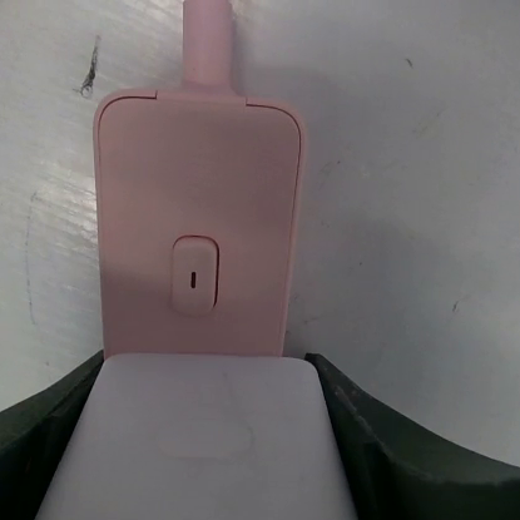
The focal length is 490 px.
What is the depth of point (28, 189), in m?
0.125
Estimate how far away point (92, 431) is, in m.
0.091
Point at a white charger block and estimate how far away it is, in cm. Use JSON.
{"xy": [201, 488], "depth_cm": 7.9}
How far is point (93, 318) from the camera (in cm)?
14.1
